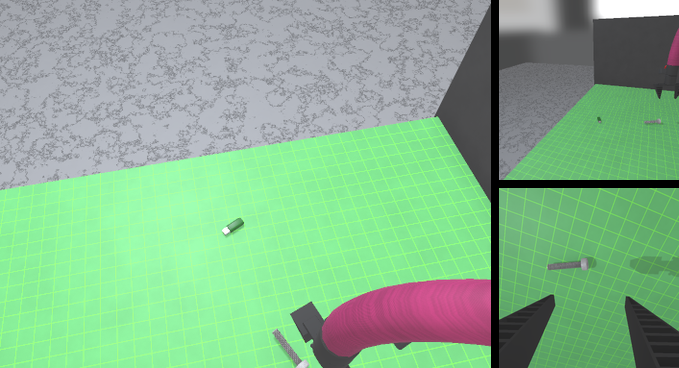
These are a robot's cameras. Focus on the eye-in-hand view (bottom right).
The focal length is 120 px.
Along where the gripper points, the separation between its tips and the bolt at (570, 265) is eleven centimetres.
The lateral offset of the bolt at (570, 265) from the gripper fingertips is five centimetres left.
